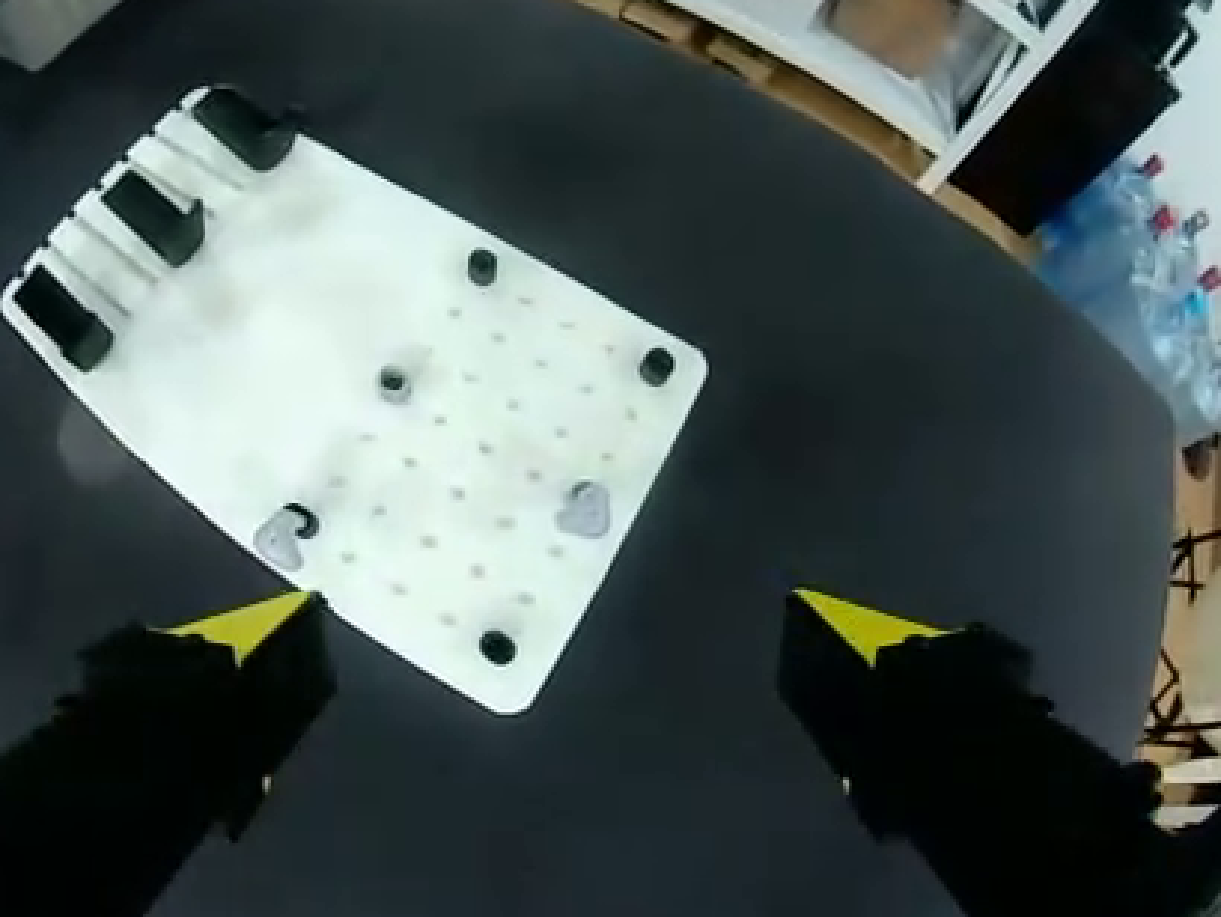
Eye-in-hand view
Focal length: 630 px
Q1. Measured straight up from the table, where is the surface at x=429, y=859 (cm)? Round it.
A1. The surface at x=429, y=859 is 0 cm above the table.

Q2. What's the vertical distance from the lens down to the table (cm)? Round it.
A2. The lens's height over the table is 23 cm.

